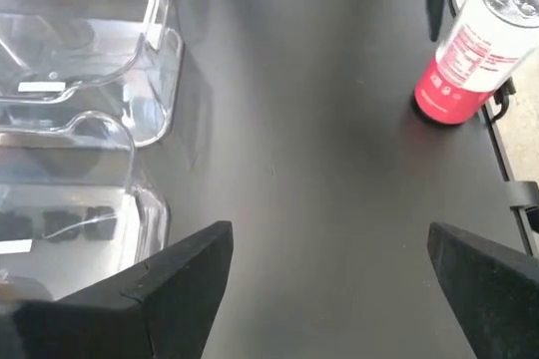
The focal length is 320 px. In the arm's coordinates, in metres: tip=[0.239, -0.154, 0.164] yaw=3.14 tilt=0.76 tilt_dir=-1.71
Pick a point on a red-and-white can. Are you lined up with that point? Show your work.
Red-and-white can: pixel (498, 33)
Where the gripper would land, going straight down: (290, 287)
Gap right in the image ≈ 0.138 m
Gap up in the image ≈ 0.167 m
Image right, in the arm's axes = (cos(yaw), sin(yaw)) = (cos(3.14), sin(3.14)) = (-1.000, 0.002)
Image up, in the arm's axes = (-sin(yaw), cos(yaw)) = (-0.002, -1.000)
Move = gap right × image right + gap up × image up = 0.138 × (-1.000, 0.002) + 0.167 × (-0.002, -1.000) = (-0.138, -0.167) m
Target = tip + move = (0.239, -0.154) + (-0.138, -0.167) = (0.101, -0.321) m
Distance to move = √((-0.138)² + (-0.167)²) = 0.217 m
Lined up (within 0.02 m)? 0.217 ≥ 0.02, so no
